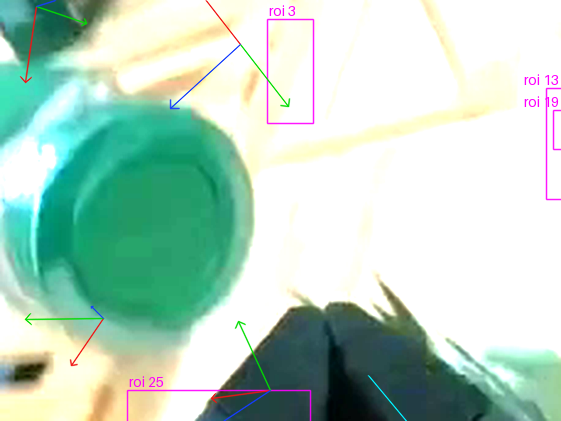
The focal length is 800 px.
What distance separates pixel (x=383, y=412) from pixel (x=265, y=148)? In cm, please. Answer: Roughly 15.6 cm.
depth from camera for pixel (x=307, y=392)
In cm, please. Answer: I'd say 7.9 cm.
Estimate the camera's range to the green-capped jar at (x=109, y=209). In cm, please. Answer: 12.9 cm, roughly.
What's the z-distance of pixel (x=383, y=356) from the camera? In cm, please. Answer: Close to 8.9 cm.
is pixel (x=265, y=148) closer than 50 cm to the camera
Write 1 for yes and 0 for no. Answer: 1
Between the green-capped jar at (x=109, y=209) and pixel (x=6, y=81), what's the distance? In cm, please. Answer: Straight line: 5.8 cm.
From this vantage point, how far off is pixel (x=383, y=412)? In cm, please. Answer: Its depth is about 7.6 cm.
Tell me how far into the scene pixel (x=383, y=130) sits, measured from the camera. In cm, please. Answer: About 51.4 cm.
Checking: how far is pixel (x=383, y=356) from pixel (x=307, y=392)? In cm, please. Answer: roughly 1.4 cm
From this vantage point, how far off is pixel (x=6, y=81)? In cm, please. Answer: The camera is 17.0 cm from pixel (x=6, y=81).
